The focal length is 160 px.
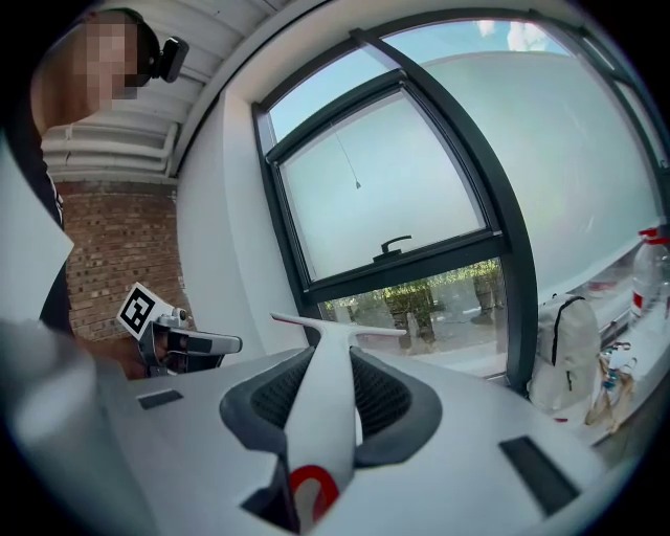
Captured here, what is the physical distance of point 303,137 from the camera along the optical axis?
0.69 m

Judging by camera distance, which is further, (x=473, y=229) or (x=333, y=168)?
(x=333, y=168)

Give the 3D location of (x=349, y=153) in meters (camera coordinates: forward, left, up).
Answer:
(0.655, -0.072, 0.561)

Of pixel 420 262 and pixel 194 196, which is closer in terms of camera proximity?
pixel 420 262

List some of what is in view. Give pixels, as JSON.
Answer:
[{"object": "squeegee", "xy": [326, 387]}]

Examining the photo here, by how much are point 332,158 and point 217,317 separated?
1.01 m

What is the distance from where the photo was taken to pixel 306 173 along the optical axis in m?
0.78

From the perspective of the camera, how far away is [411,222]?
57.2 cm

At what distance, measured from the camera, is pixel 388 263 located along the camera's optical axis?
59.6 centimetres

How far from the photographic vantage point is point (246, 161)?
0.71 m

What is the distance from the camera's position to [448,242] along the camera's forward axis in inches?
19.37

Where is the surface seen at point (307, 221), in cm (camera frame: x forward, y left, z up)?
(80.1, 14.1, 25.5)

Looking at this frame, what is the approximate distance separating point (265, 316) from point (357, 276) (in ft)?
1.38

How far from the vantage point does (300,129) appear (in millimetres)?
667

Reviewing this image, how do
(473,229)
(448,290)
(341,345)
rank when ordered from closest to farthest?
(341,345) → (473,229) → (448,290)

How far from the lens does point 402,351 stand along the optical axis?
2.376 feet

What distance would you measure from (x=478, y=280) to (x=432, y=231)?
29.7cm

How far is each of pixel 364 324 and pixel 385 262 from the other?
37.6 cm
